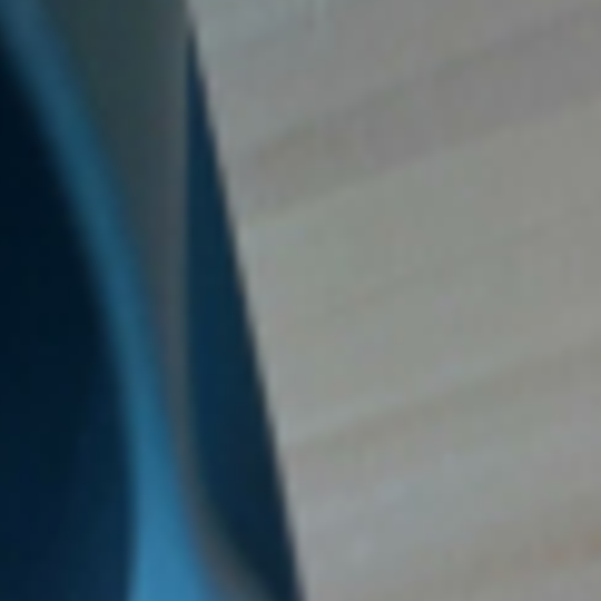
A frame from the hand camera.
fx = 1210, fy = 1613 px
What distance separates pixel 438,310 from the camera? No need to be exact. Somewhere near 20cm.
For this image, determine the depth of pixel 576,133. No need to be exact. 18cm from the camera.
What's the range from the camera to pixel 290,399? No need to be exact. 20cm or so.
Depth estimate for pixel 389,93, please. No need to be exact. That's 18cm.
